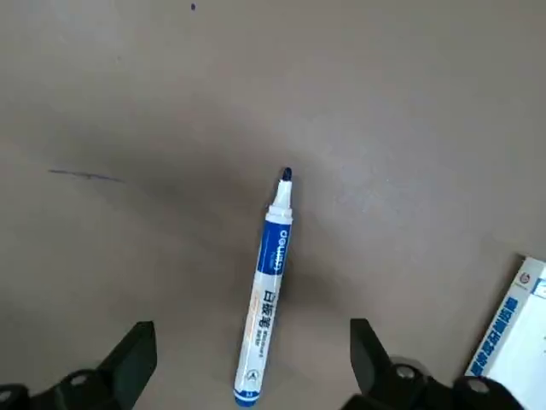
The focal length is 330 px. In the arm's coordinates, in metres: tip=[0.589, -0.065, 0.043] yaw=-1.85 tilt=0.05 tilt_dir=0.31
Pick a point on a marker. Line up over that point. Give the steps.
Marker: pixel (265, 311)
Spot straight below the gripper: (259, 302)
Offset right in the image: about 0.003 m
Offset up in the image: about -0.005 m
Image right, in the arm's axes = (cos(yaw), sin(yaw)) = (cos(-1.85), sin(-1.85)) = (-0.276, -0.961)
Image up, in the arm's axes = (-sin(yaw), cos(yaw)) = (0.961, -0.276)
Move = offset right * image right + offset up * image up = 0.003 * (-0.276, -0.961) + (-0.005) * (0.961, -0.276) = (-0.006, -0.002) m
Goal = tip + move = (0.589, -0.065) + (-0.006, -0.002) = (0.583, -0.067) m
Distance to move = sqrt((-0.006)^2 + (-0.002)^2) = 0.006 m
Lined up already (within 0.02 m)? 0.006 < 0.02, so yes
